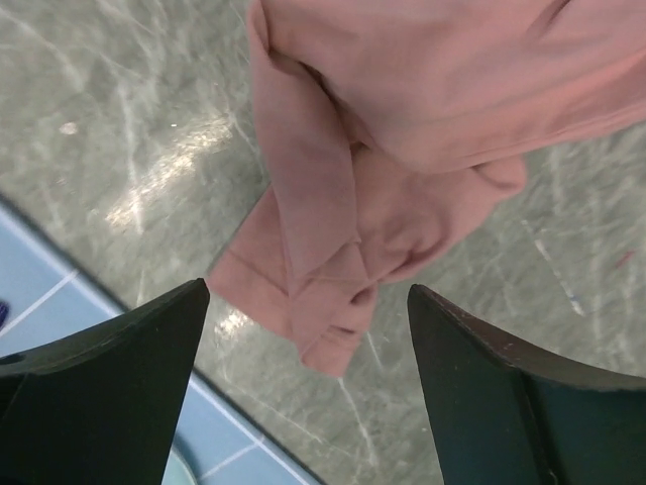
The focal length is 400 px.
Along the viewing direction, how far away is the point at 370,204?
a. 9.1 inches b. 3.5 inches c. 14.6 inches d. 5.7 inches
a
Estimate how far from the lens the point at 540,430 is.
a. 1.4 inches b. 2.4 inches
b
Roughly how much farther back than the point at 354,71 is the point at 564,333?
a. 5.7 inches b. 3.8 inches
a
